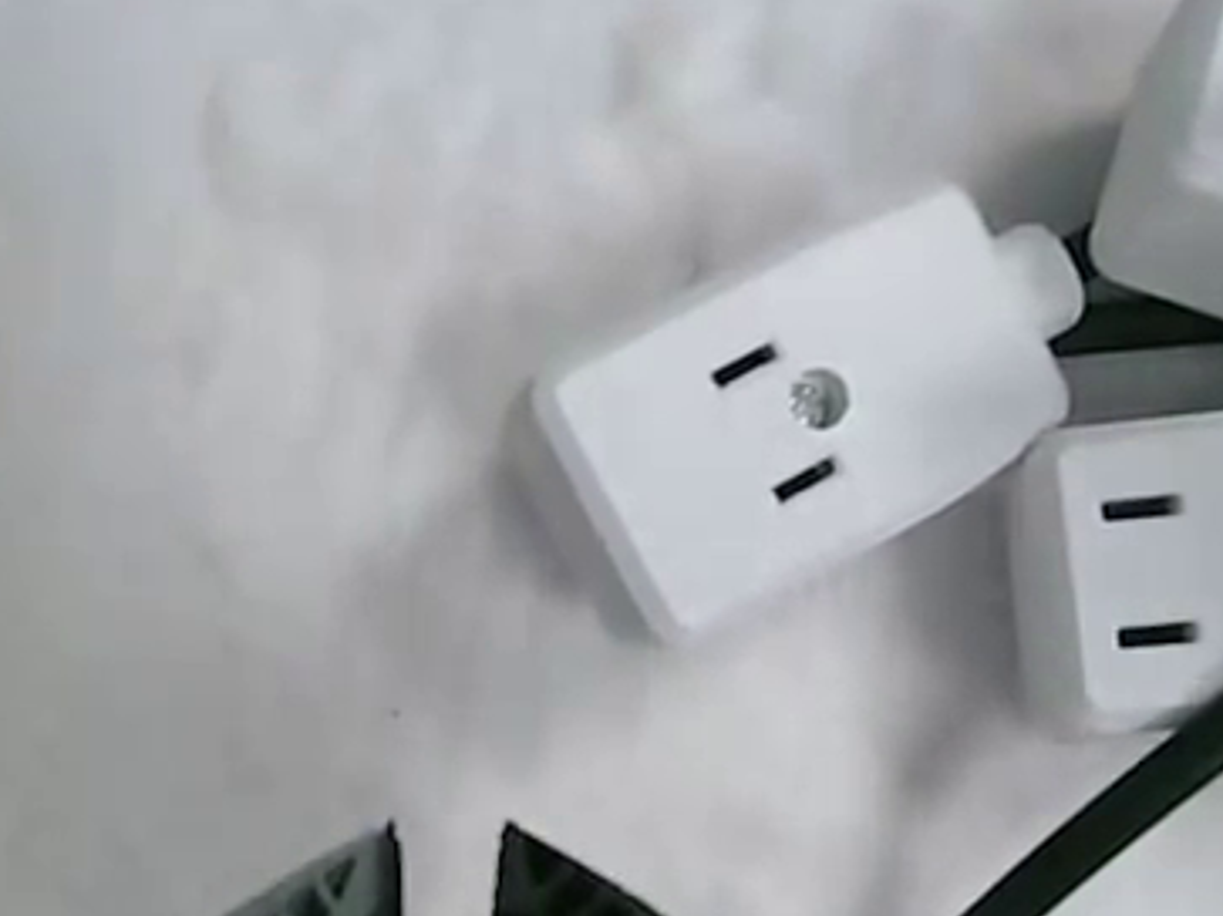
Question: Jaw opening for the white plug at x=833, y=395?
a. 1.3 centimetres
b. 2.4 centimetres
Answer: b

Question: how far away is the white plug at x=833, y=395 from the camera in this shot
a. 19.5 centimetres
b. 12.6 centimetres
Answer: b

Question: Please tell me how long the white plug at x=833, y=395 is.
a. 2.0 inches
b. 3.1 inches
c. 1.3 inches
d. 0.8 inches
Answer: a

